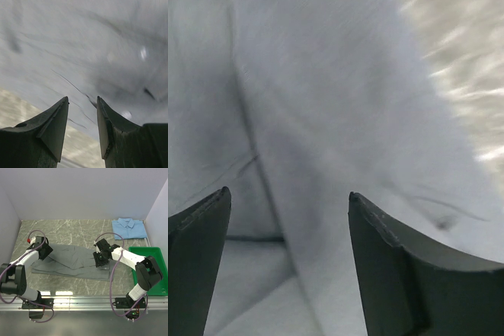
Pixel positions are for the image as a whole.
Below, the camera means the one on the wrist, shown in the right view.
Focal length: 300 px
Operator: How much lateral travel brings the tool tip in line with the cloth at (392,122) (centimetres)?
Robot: right by 7.1 cm
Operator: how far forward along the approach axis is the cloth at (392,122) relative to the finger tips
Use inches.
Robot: 3.0 in
